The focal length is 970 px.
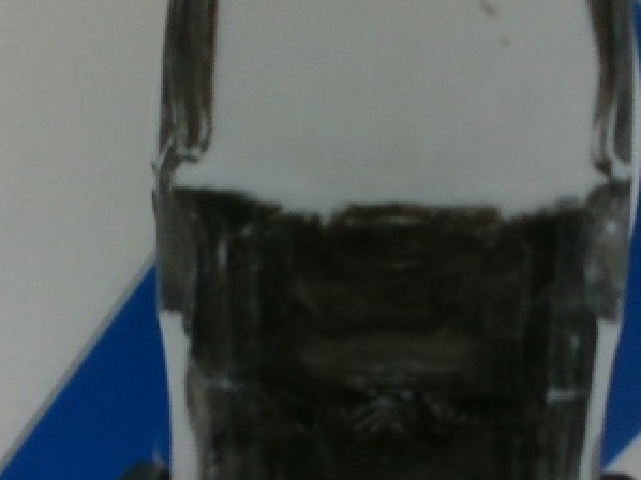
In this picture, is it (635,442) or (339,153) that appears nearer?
(339,153)

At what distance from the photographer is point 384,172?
0.289ft

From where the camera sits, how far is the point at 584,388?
0.195 metres

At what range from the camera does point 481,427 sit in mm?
89

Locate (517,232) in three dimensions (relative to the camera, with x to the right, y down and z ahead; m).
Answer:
(0.018, -0.001, 0.090)

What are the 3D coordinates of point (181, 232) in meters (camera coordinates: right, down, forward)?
(-0.014, -0.001, 0.096)

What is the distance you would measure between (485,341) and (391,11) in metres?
0.031

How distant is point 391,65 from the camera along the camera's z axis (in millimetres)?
89

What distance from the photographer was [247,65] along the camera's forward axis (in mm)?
90

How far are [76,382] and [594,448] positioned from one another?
11.4 centimetres

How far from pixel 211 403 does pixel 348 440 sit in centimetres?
1.4

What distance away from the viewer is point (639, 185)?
192mm

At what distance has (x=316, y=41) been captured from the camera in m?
0.089

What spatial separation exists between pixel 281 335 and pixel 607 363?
0.130 metres

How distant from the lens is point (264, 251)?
88 millimetres

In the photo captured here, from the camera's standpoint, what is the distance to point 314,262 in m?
0.088

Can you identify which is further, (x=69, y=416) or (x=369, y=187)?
(x=69, y=416)

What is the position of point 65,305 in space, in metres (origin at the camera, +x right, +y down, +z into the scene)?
(-0.056, 0.014, 0.212)

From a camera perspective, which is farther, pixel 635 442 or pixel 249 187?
pixel 635 442

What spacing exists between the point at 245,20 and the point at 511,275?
3.4 centimetres

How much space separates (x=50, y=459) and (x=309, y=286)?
0.509 ft
